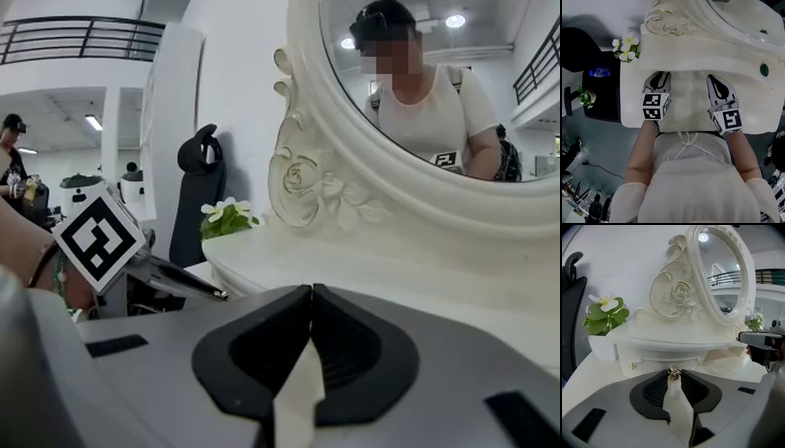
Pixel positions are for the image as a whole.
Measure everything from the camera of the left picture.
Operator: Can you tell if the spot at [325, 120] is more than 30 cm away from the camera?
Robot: No
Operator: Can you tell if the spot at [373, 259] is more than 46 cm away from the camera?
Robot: No
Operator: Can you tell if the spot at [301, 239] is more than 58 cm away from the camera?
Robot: No
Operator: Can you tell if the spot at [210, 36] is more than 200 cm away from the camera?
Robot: No
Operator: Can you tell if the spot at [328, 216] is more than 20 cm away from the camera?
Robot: Yes
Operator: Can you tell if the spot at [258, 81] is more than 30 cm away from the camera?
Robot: Yes
